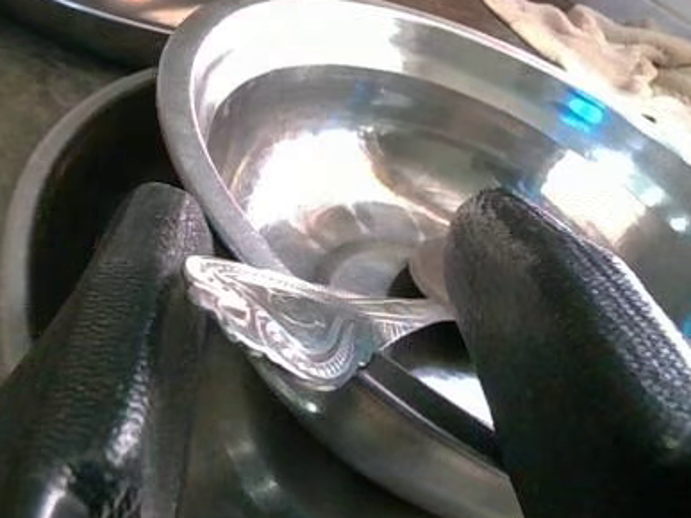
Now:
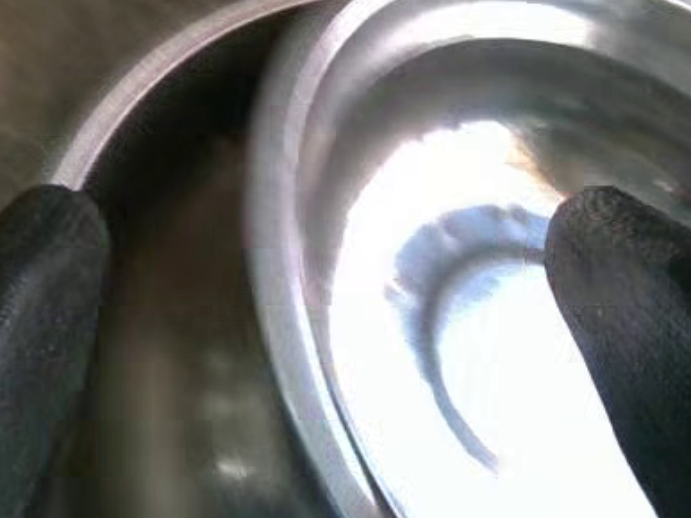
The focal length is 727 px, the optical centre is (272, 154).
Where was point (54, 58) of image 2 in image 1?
[6, 153]
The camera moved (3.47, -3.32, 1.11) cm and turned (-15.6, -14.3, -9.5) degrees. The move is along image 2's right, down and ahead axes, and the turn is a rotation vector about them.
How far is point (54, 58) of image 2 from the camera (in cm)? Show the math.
Match in image 1: (6, 153)
Lens distortion: small
Corrected for the turn = (6, 153) rotated by (15.6, 14.3, 9.5) degrees = (211, -74)
Shift in x = 211 - 54 = 157 px
Pixels from centre = 211 - 272 = -61 px
Depth = (focal length × move right - pixels from centre × move ahead) / shift = (727 × 3.47 - (-61) × 1.11) / 157 = (2522.69 - (-67.71)) / 157 = 2590.4 / 157 = 16.5 cm
